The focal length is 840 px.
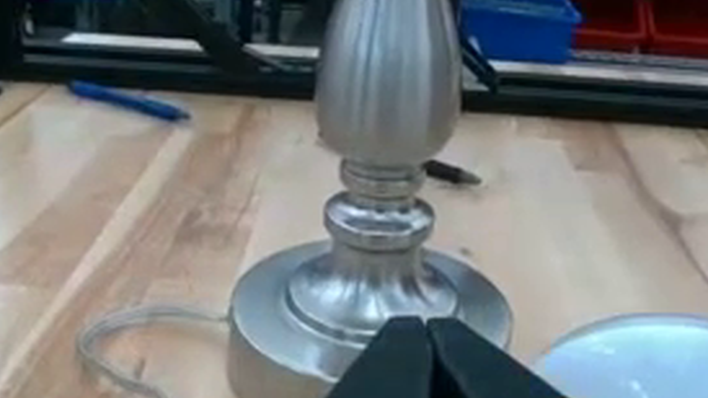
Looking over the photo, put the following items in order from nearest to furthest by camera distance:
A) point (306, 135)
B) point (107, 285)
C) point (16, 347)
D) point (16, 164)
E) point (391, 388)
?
point (391, 388), point (16, 347), point (107, 285), point (16, 164), point (306, 135)

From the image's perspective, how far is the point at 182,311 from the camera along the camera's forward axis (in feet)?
1.351

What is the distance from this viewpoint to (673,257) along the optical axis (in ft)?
1.647

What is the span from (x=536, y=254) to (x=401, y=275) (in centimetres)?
16.9

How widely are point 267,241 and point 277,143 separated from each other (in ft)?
0.538

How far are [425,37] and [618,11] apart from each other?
3384 mm

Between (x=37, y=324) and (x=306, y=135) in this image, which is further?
(x=306, y=135)

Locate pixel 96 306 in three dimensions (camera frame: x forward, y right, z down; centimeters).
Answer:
(41.4, -12.9, 5.4)

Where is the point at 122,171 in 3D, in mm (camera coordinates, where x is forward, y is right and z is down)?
(575, -161, -19)

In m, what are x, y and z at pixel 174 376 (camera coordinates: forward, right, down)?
(0.367, -0.080, 0.079)

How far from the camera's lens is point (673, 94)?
30.18 inches

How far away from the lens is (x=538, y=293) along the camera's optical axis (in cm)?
45.4

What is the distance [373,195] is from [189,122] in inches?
14.46

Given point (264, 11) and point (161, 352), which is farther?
point (264, 11)

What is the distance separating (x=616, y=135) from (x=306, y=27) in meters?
2.431

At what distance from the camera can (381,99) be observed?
1.016 ft

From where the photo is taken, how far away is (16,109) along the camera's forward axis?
680 millimetres

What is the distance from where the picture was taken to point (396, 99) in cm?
31.0

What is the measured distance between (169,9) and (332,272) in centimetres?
43.3

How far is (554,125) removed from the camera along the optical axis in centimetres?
72.0

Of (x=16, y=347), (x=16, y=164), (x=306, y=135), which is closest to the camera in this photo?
(x=16, y=347)

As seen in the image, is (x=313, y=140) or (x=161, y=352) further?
(x=313, y=140)

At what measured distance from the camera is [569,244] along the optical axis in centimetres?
50.9
